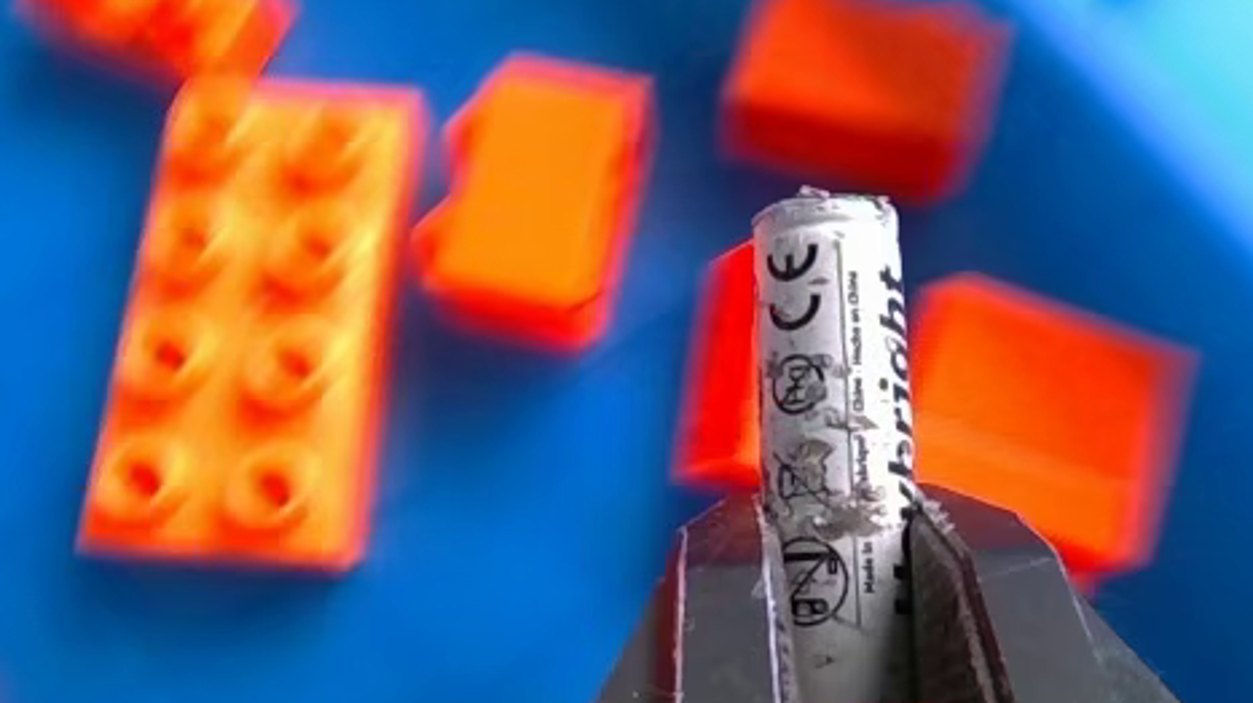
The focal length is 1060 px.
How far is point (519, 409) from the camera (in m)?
0.14
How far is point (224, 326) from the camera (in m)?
0.13
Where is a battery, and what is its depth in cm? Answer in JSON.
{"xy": [833, 296], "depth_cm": 10.1}
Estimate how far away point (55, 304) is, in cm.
14.1
